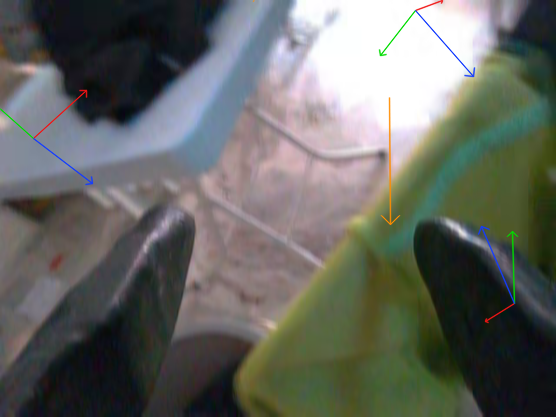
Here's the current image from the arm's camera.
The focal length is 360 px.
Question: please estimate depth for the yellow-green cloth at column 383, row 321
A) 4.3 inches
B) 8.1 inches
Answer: A) 4.3 inches

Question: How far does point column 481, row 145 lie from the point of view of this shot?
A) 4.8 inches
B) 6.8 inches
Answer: A) 4.8 inches

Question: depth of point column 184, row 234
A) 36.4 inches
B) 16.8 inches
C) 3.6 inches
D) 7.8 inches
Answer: C) 3.6 inches

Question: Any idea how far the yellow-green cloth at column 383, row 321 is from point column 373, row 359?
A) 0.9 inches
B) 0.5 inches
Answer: B) 0.5 inches

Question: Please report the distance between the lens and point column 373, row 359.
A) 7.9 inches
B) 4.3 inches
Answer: B) 4.3 inches

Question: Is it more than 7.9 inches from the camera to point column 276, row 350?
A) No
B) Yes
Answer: A) No

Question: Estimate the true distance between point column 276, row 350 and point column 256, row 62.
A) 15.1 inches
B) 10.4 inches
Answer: A) 15.1 inches

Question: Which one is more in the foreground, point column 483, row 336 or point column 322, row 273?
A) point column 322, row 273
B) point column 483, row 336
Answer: B) point column 483, row 336

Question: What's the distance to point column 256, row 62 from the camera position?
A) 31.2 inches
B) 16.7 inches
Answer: B) 16.7 inches

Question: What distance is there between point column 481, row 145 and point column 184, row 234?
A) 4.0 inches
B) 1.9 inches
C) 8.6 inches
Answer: A) 4.0 inches

